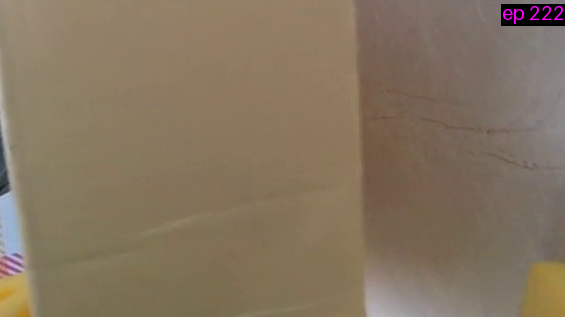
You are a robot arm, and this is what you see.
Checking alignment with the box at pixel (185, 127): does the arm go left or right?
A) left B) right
A
